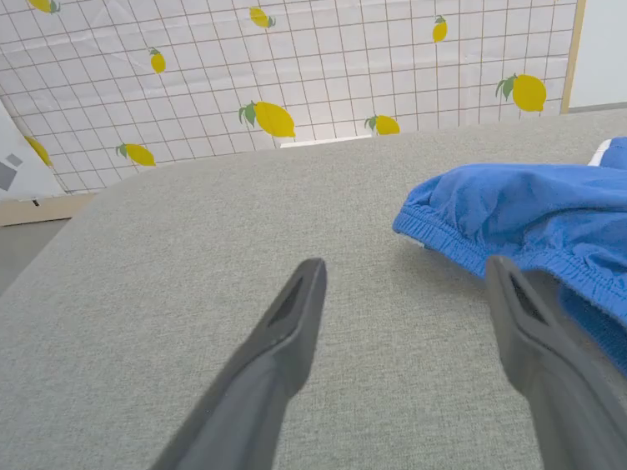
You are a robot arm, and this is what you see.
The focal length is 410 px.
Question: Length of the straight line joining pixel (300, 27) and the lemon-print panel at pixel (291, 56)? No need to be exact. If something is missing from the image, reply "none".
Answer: 6 centimetres

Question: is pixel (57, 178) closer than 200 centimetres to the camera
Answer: Yes

